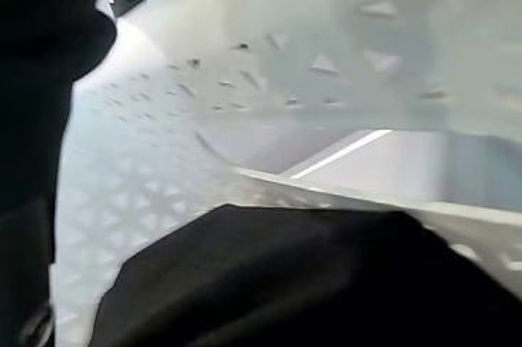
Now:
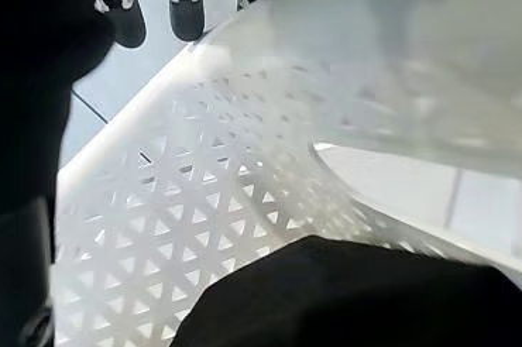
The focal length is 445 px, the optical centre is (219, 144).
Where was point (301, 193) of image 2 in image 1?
[207, 172]
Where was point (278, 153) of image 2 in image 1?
[181, 140]
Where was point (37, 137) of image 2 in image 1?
on the gripper
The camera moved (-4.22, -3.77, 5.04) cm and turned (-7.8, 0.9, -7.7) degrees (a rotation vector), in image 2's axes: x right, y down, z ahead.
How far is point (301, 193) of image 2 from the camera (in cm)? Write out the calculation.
Match in image 1: (207, 172)
Lens distortion: small
Without the rotation = (207, 172) rotated by (7.8, -0.9, 7.7) degrees = (200, 109)
Shift in x = 200 - 301 = -101 px
Pixels from centre = 200 - 219 = -19 px
Depth = (focal length * move right - pixels from centre * move ahead) / shift = (445 * (-4.22) - (-19) * 5.04) / (-101) = (-1877.9 - (-95.76)) / (-101) = -1782.14 / (-101) = 17.6 cm
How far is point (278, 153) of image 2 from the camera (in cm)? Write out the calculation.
Match in image 1: (181, 140)
Lens distortion: small
Without the rotation = (181, 140) rotated by (7.8, -0.9, 7.7) degrees = (178, 73)
Shift in x = 178 - 278 = -100 px
Pixels from centre = 178 - 219 = -41 px
Depth = (focal length * move right - pixels from centre * move ahead) / shift = (445 * (-4.22) - (-41) * 5.04) / (-100) = (-1877.9 - (-206.64)) / (-100) = -1671.26 / (-100) = 16.7 cm
